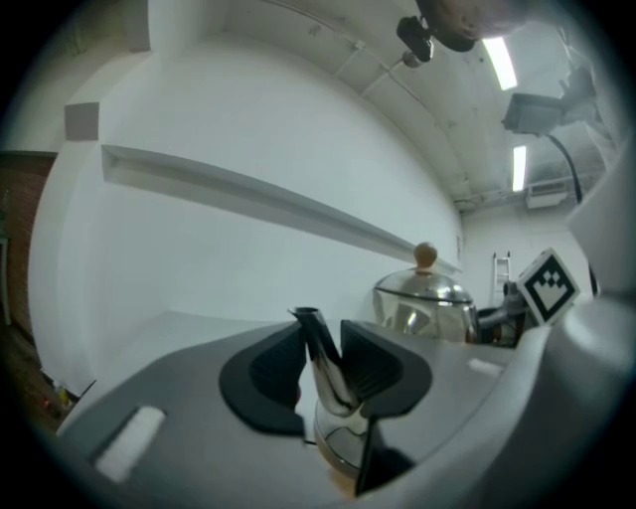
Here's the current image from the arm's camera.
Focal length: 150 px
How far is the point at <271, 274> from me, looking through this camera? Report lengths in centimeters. 82.3
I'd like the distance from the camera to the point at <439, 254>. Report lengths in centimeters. 176.3
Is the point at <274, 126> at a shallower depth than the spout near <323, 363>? no
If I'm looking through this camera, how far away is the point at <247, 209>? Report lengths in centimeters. 76.4
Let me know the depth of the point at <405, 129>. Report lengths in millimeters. 1496
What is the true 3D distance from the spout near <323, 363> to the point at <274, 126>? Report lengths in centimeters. 103.3
